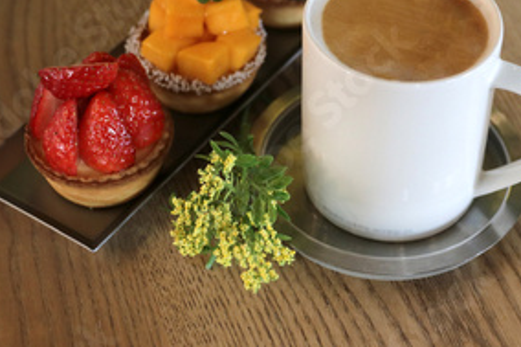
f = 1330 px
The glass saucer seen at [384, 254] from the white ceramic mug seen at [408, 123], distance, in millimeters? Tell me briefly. Looks like 75mm.
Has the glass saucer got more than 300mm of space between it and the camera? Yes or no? Yes
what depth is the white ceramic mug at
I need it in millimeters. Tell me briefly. Around 558mm.
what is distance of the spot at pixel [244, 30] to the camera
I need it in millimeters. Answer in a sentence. The depth is 669mm.
